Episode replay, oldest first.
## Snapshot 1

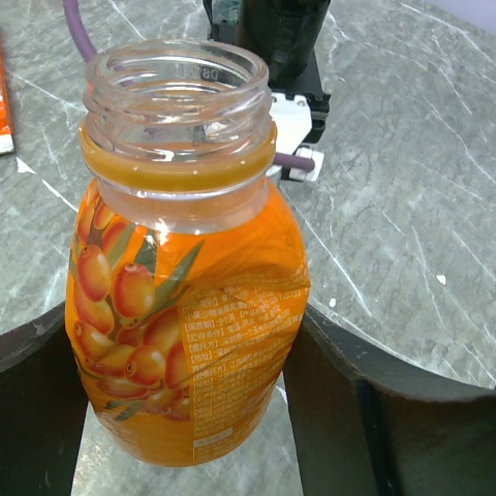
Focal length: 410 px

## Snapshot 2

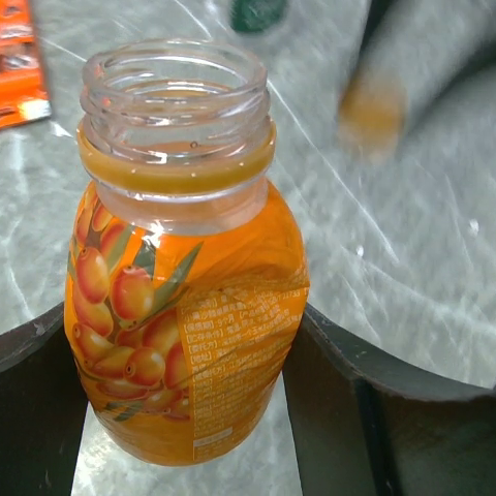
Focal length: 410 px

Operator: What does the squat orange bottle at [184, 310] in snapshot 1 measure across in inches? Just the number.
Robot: 2.2
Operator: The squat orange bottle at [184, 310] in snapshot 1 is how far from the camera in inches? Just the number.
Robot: 3.4
